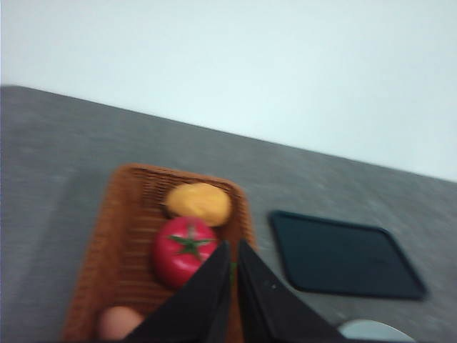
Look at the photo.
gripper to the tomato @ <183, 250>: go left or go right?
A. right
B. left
B
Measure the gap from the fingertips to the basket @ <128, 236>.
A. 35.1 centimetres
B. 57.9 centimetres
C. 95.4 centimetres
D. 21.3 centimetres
A
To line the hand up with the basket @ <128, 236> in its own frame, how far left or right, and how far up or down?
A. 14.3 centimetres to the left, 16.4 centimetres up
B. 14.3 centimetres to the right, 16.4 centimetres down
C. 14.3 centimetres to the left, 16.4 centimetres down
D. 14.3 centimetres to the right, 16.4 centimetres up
C
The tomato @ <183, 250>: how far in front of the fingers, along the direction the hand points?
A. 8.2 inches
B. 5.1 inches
A
